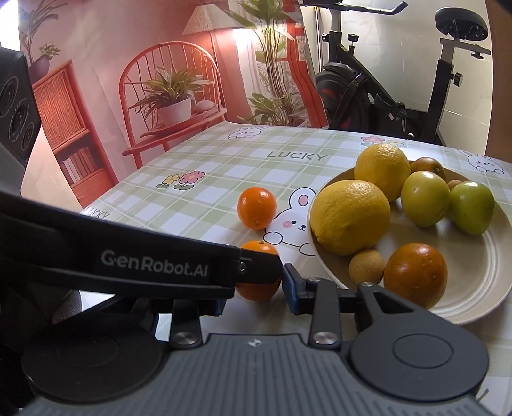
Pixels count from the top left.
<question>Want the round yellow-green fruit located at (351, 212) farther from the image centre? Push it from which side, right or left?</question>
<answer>left</answer>
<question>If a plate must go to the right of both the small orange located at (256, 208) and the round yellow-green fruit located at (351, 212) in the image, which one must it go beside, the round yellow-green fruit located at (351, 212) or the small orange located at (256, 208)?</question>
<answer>the round yellow-green fruit</answer>
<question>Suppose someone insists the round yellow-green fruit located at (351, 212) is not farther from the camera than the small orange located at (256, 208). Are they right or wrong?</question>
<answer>right</answer>
